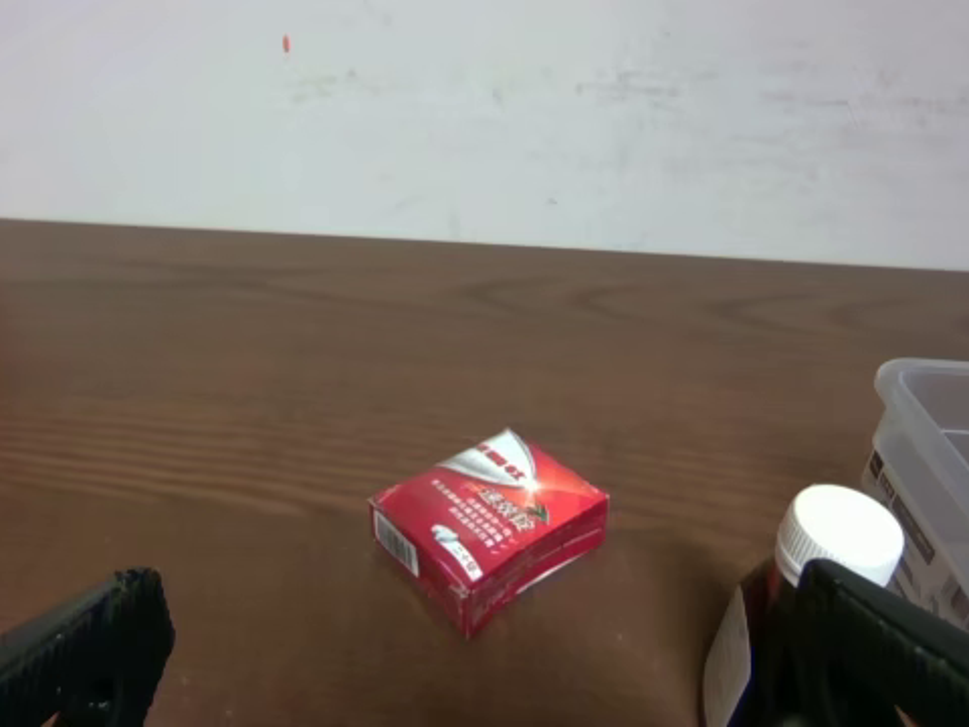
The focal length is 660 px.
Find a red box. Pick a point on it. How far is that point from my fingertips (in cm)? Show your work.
Where the fingertips would meet: at (458, 597), depth ≈ 9.5 cm
Red box: at (485, 524), depth ≈ 27.9 cm
Ahead = object depth − fingertip depth = 27.9 − 9.5 = 18.4 cm
Right of the fingertips ≈ 0.9 cm
Down from the fingertips ≈ 3.4 cm
Total distance = √(ahead² + right² + down²) = √(18.4² + 0.9² + 3.4²) = 18.7 cm
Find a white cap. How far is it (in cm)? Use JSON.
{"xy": [838, 528], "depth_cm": 18.3}
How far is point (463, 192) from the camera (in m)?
0.614
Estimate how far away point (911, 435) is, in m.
0.254
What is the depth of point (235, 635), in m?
0.274
